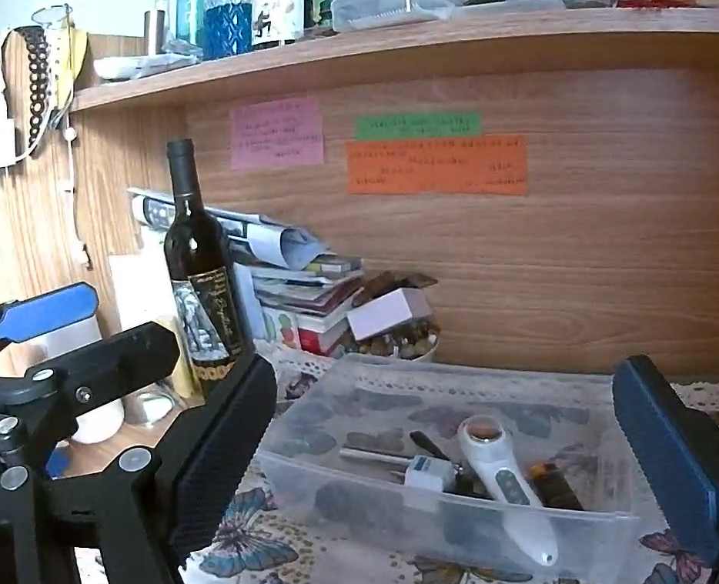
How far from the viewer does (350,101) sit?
0.506 metres

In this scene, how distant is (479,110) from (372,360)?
0.272 m

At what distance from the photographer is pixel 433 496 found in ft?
0.845

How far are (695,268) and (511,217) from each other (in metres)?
0.208

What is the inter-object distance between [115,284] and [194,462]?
0.507 metres

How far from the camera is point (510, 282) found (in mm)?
499

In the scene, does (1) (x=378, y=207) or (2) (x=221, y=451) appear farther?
(1) (x=378, y=207)

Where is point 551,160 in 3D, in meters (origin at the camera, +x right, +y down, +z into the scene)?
(0.191, -0.131, 0.436)

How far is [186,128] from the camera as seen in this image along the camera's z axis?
24.35 inches

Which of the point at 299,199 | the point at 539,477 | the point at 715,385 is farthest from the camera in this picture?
the point at 299,199

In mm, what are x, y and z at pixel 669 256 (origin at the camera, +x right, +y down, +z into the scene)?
(314, -30, 411)

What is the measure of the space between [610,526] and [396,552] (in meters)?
0.147

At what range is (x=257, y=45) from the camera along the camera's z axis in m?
0.337

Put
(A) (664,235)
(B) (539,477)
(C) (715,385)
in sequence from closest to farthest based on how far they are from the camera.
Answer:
(B) (539,477) → (C) (715,385) → (A) (664,235)

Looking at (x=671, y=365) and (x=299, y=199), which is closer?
(x=671, y=365)

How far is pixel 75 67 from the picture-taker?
39.6 centimetres

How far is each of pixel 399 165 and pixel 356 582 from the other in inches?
16.18

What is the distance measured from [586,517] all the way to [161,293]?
1.568ft

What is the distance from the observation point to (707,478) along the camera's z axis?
0.060 meters

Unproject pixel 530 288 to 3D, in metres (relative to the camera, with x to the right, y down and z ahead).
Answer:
(0.184, -0.002, 0.491)

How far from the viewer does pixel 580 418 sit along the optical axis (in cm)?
40.3

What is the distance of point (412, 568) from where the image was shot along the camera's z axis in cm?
28.0

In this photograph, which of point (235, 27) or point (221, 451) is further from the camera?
point (235, 27)
